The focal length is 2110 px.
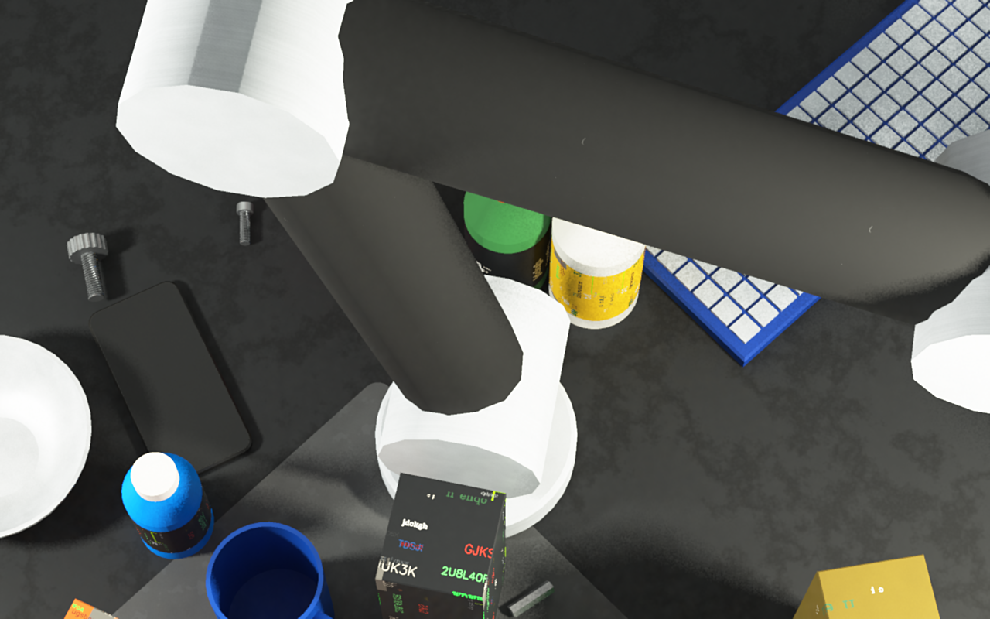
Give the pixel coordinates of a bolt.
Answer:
[244,220]

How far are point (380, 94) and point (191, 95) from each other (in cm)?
9.1

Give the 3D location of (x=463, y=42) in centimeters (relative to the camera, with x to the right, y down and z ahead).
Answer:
(-1.5, -12.7, 100.8)

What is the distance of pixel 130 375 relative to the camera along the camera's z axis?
5.029 feet

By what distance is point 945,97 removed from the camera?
5.291ft

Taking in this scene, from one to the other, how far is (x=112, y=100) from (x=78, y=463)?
0.310m

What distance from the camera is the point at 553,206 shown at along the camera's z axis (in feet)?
3.403

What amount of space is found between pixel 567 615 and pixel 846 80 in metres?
0.470

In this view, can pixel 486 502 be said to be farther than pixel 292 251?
No

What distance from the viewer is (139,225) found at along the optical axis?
1.589 m

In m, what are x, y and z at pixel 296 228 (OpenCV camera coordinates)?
(-0.106, -0.043, 1.123)

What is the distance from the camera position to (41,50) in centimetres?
164.9

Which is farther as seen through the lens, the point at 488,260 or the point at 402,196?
the point at 488,260

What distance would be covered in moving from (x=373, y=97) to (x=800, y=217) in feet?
0.720

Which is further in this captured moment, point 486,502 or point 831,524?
point 831,524

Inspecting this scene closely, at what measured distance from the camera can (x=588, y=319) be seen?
1.541 m

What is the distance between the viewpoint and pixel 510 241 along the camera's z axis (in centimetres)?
146.7

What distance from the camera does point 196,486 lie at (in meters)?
1.424
